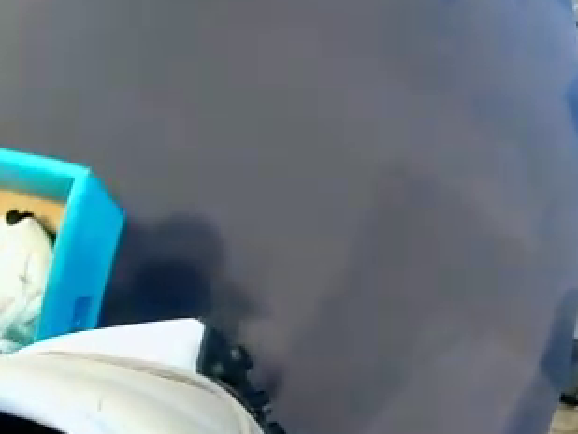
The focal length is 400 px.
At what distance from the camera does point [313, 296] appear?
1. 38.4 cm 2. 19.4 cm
1
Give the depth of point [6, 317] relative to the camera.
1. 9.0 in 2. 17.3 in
1
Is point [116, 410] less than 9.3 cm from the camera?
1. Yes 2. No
1
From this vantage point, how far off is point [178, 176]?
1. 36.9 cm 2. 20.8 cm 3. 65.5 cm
1
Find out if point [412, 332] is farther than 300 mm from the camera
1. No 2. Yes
2
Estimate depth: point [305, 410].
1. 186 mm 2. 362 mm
2
